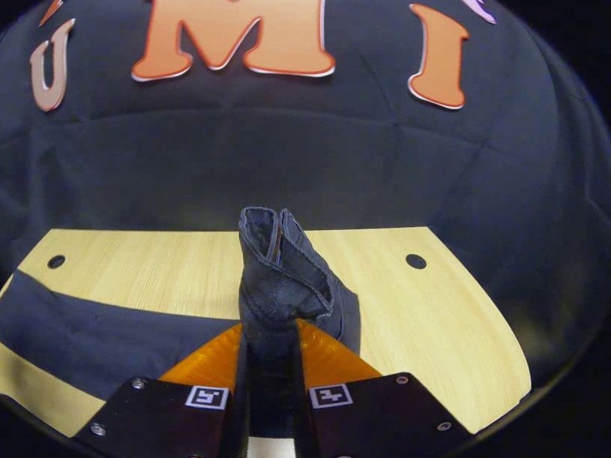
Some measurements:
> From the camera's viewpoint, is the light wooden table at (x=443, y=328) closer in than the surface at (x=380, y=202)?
yes
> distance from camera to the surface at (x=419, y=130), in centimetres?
approximately 41.6 centimetres
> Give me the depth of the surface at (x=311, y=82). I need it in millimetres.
approximately 328 millimetres
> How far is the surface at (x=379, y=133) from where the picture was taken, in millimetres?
approximately 412 millimetres
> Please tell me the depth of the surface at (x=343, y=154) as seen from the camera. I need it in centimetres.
approximately 43.6 centimetres
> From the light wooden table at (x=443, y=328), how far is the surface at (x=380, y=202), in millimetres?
approximately 338 millimetres
